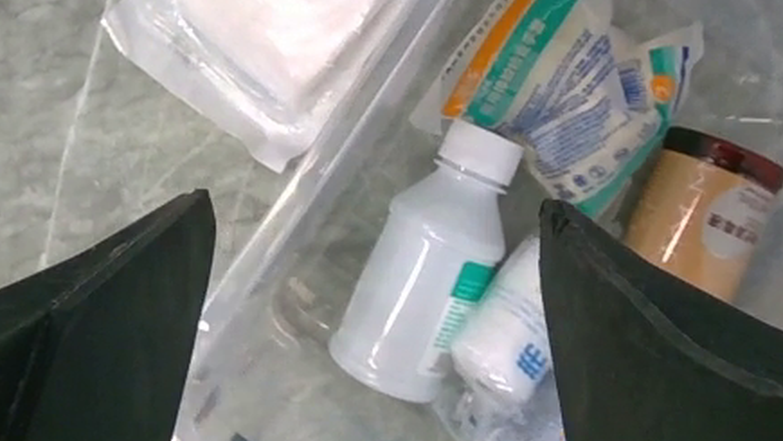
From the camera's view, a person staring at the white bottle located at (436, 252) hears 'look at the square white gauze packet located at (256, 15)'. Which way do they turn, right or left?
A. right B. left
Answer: B.
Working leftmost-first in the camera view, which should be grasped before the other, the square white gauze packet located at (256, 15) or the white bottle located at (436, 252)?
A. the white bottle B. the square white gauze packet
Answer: B.
